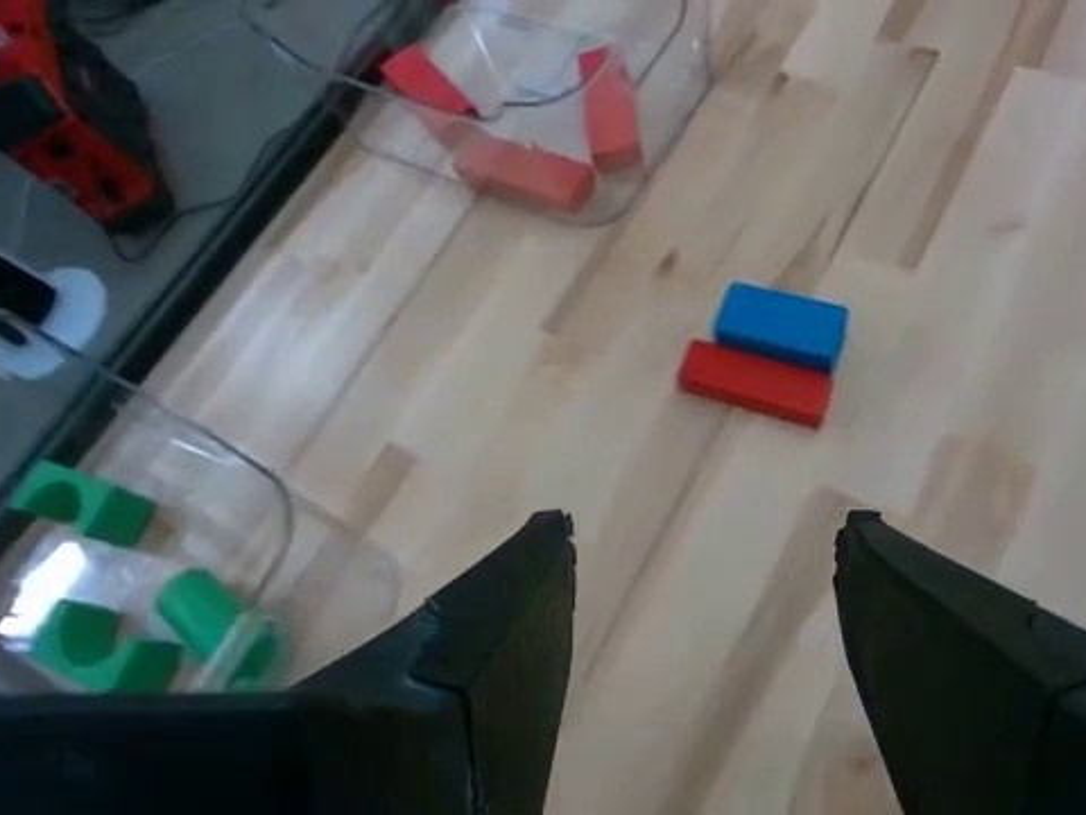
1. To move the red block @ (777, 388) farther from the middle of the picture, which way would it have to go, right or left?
right
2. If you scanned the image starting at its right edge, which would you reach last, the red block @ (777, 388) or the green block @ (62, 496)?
the green block
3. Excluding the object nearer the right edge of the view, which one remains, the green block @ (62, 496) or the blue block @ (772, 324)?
the green block
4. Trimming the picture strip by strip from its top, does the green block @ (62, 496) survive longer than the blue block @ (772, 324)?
yes
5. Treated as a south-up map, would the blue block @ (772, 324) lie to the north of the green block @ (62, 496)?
no
